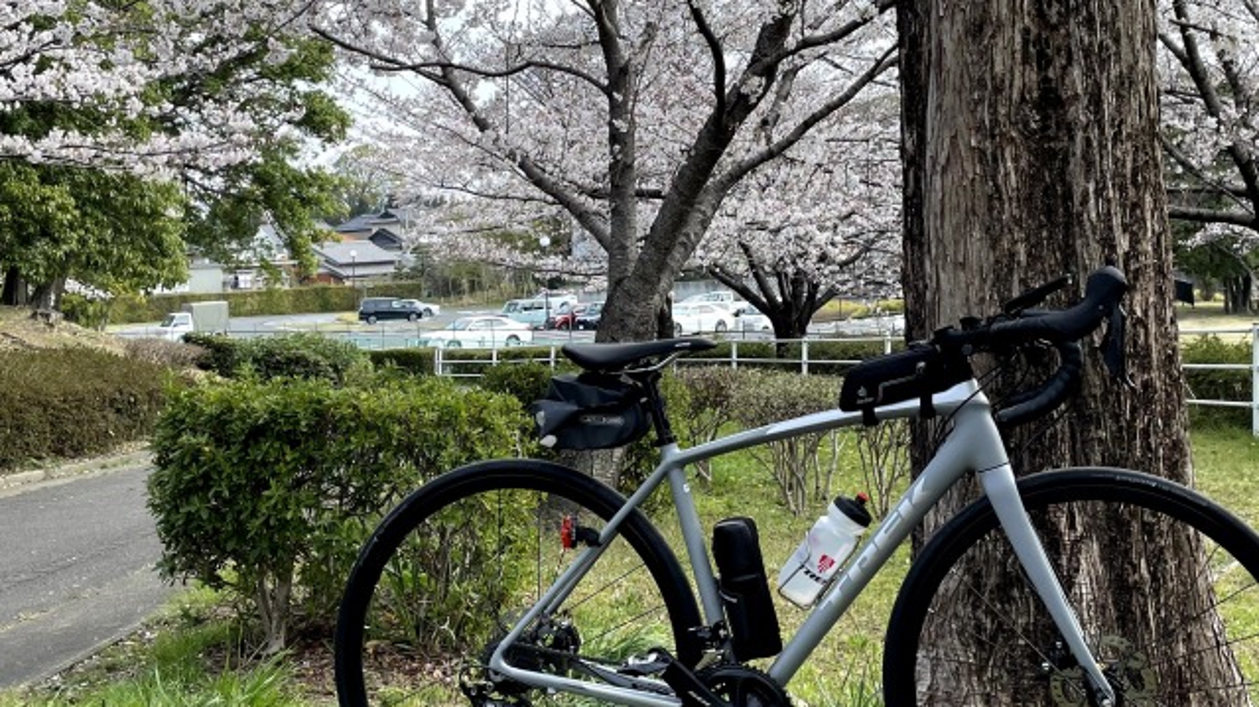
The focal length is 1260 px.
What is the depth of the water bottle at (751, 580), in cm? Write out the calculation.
Edges: (727, 517), (759, 659)
Physical size ≈ 28.2 cm
Apparent size = sqrt((759 - 727)^2 + (659 - 517)^2) = 146 px
Depth = focal length * physical size / apparent size = 1260 * 28.2 / 146 = 243.4 cm
